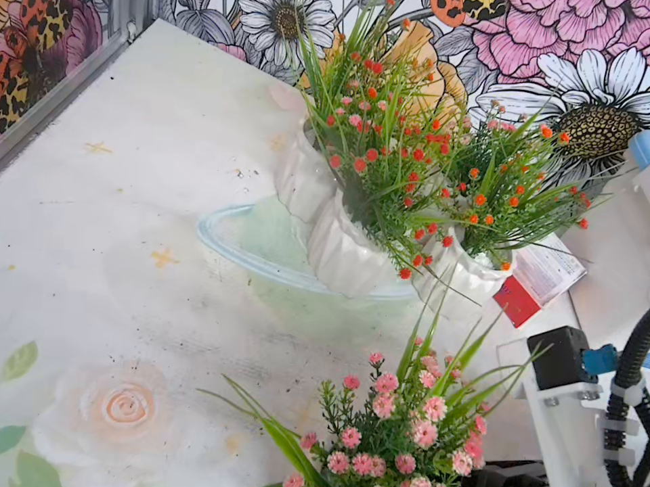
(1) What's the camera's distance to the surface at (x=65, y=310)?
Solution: 14.4 in
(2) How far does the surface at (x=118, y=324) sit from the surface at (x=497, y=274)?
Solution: 13.6 in
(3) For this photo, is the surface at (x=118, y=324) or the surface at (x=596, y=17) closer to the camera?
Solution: the surface at (x=118, y=324)
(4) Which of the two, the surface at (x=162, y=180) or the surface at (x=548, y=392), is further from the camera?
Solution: the surface at (x=162, y=180)
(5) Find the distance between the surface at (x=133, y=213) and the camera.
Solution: 17.4 in
